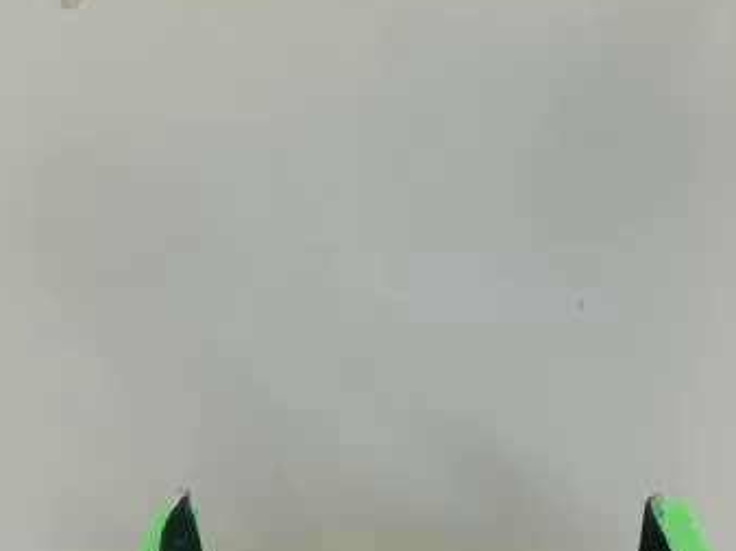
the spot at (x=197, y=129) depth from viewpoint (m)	0.264
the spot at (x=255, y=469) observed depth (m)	0.245
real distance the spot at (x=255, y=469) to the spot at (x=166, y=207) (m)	0.091
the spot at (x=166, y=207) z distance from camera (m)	0.258
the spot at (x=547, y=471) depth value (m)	0.252
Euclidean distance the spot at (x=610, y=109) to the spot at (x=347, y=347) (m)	0.131
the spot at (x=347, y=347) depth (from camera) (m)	0.255
